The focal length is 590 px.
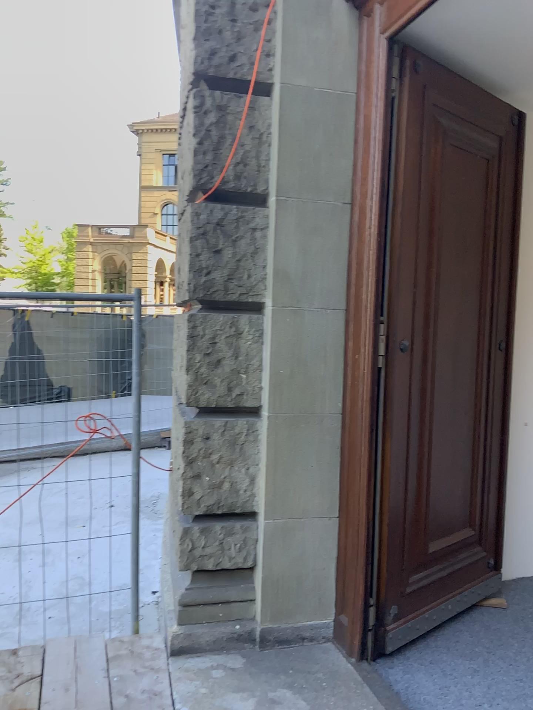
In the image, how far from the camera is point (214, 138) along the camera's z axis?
9.11ft

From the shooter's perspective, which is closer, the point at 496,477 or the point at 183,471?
the point at 183,471

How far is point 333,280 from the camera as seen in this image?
111 inches

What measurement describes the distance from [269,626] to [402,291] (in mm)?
1744

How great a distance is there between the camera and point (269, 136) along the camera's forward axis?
2.80 m

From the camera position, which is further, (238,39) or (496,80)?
(496,80)

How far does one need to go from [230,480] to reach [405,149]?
1.75m

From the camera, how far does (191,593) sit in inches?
112

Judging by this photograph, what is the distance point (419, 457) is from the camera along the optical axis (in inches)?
114

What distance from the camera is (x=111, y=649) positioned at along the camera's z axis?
2832 millimetres

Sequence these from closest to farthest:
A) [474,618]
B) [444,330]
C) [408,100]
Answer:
[408,100], [444,330], [474,618]

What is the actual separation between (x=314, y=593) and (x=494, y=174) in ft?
7.86

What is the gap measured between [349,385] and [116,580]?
2.29 m

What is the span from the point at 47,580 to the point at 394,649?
2.39m

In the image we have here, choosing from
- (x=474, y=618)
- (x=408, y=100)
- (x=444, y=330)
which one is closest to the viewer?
(x=408, y=100)

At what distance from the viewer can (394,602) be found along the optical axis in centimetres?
284

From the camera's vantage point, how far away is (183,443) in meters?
2.81

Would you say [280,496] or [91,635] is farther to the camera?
[91,635]

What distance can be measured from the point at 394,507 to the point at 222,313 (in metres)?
1.23

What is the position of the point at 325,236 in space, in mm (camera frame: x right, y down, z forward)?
(282, -530, 2807)

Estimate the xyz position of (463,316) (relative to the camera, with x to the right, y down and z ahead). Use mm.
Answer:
(1052, -165, 3135)

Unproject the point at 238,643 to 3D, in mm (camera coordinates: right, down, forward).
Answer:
(-128, 1428, 2844)

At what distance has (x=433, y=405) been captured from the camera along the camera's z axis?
9.68 ft
